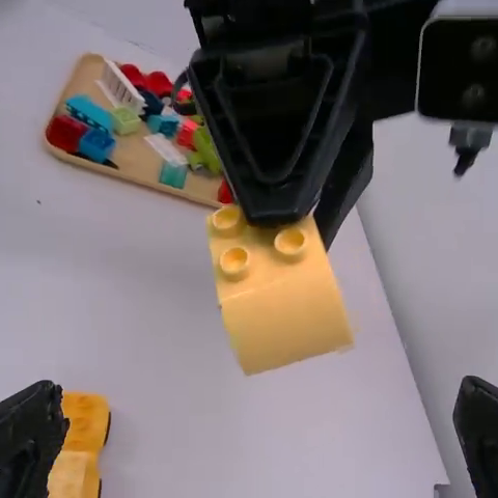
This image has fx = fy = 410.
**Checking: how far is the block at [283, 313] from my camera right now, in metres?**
0.105 metres

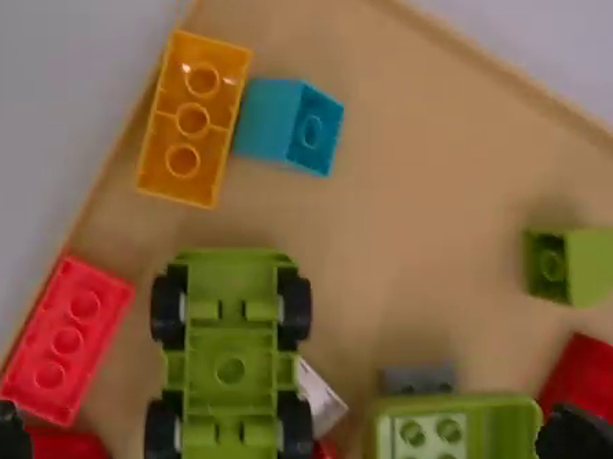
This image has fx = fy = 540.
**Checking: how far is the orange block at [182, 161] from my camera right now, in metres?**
0.215 metres

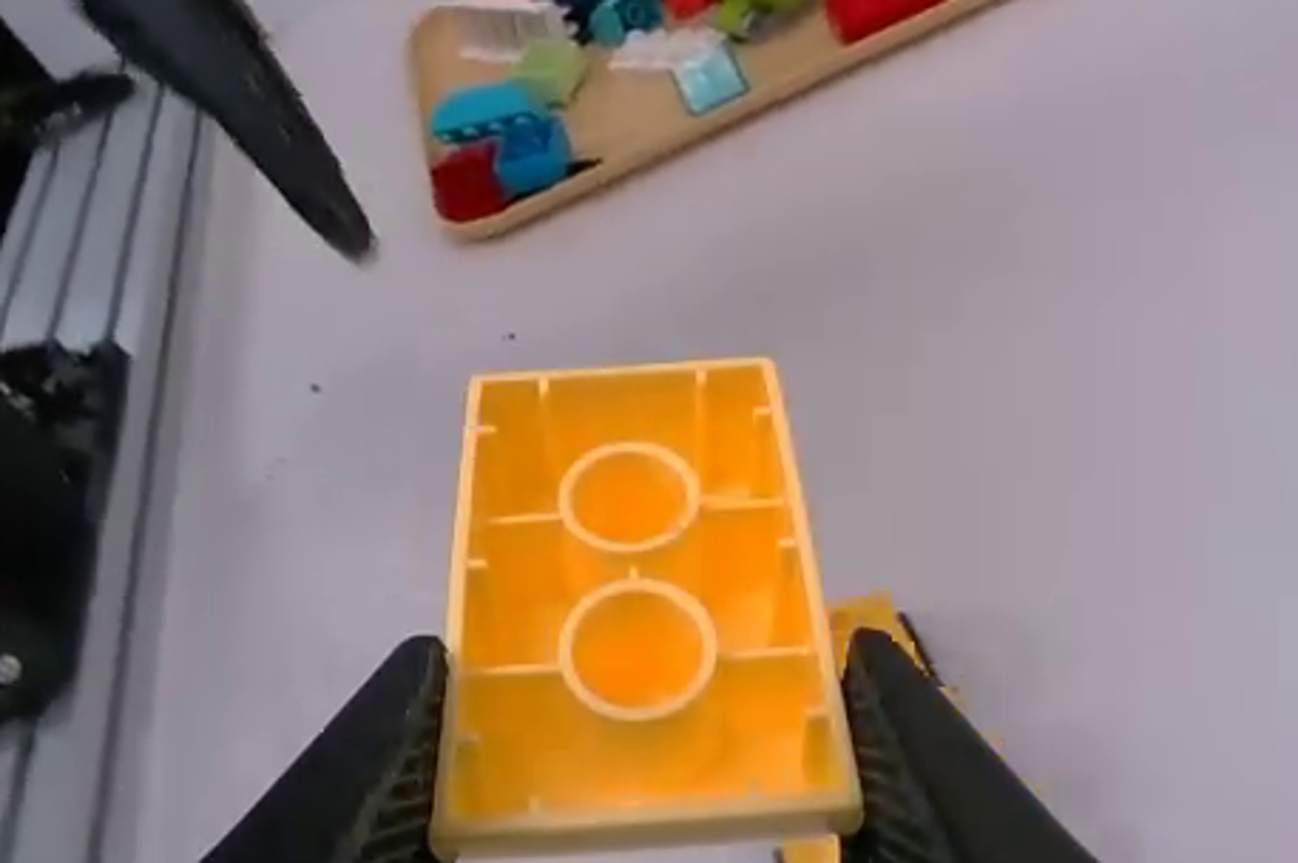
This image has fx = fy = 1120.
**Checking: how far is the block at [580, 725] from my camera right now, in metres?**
0.088 metres

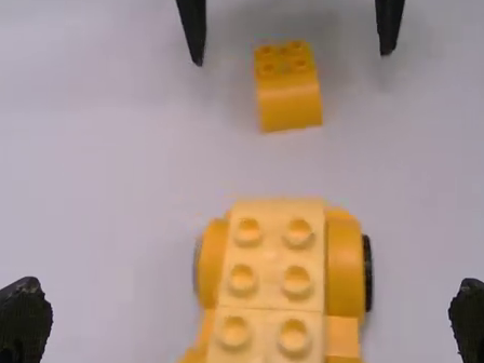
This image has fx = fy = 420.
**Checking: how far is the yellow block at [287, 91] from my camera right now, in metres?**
0.212 metres

